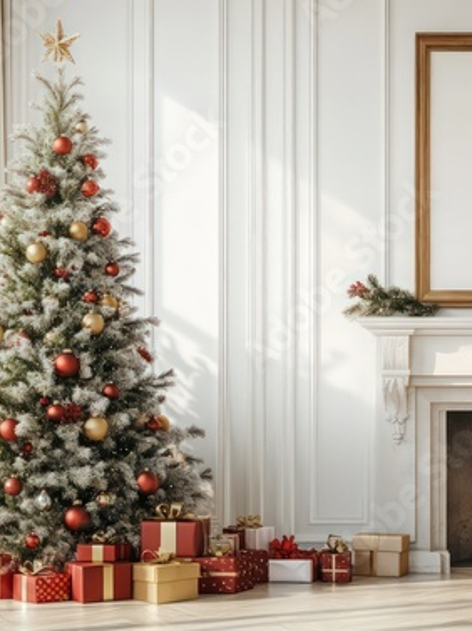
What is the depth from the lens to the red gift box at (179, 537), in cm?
612.9
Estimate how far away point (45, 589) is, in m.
5.918
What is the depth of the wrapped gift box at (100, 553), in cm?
599.2
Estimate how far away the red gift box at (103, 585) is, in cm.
593.8
